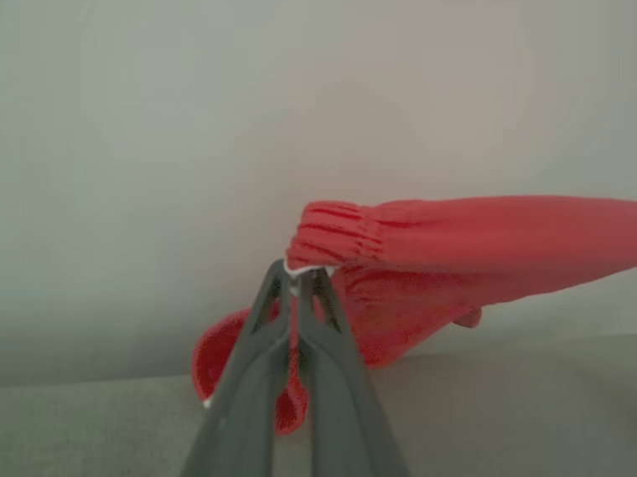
what is distance of point column 607, row 376 to the camera
I need it in mm. Leave out the unit. -> 350
Please report how much more distance separates the camera from point column 405, row 176 than from point column 331, row 127. I need it in mm. Leave out the unit. -> 55
distance camera point column 339, row 84
I need it in mm. Leave out the unit. -> 276
